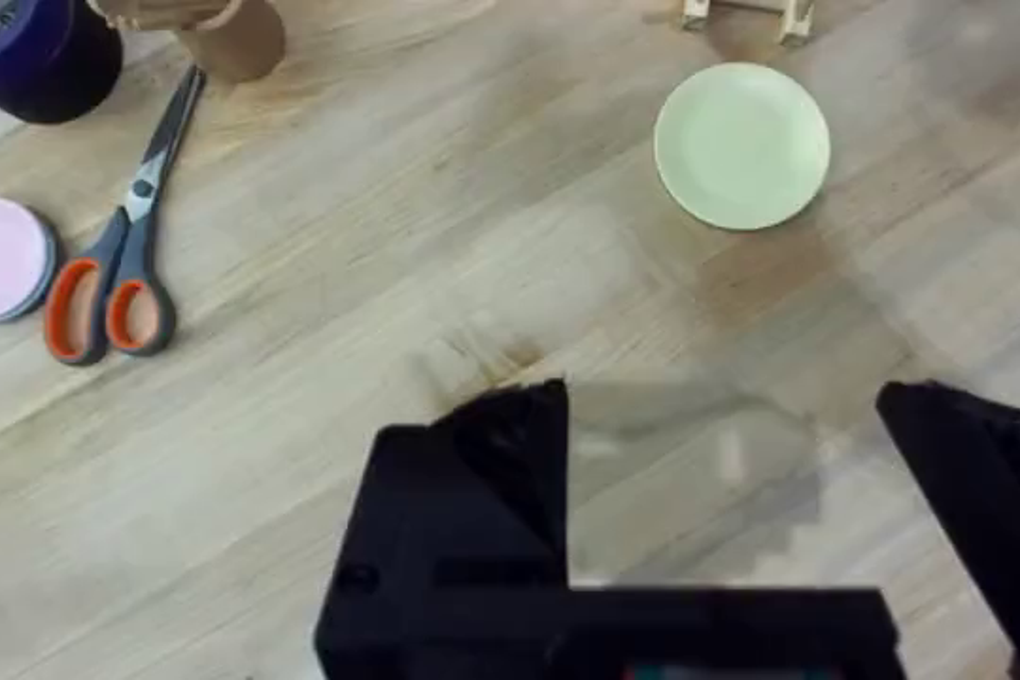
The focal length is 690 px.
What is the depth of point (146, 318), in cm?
43.8
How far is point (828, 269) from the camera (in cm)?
44.6
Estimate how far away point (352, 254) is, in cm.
45.1
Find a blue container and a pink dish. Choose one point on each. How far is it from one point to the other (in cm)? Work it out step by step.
Blue container: pixel (48, 67), depth: about 42.1 cm
Pink dish: pixel (10, 237), depth: about 44.2 cm
Gap across the image: about 10.8 cm
Depth gap = 44.2 - 42.1 = 2.1 cm
Total distance = sqrt(gap across the image^2 + depth gap^2) = sqrt(10.8^2 + 2.1^2) = 11.0 cm
